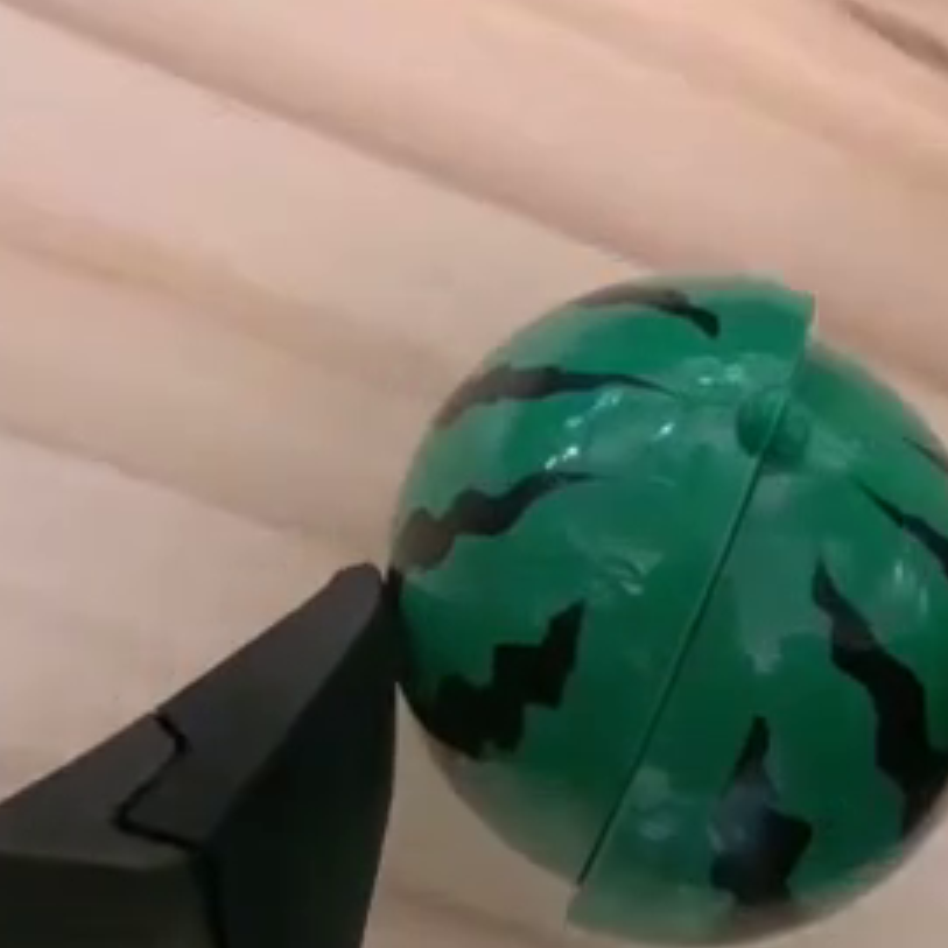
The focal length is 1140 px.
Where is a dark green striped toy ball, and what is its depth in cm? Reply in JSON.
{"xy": [697, 578], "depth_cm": 9.0}
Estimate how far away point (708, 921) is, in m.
0.10
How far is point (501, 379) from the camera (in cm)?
10.4
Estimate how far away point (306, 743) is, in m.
0.07
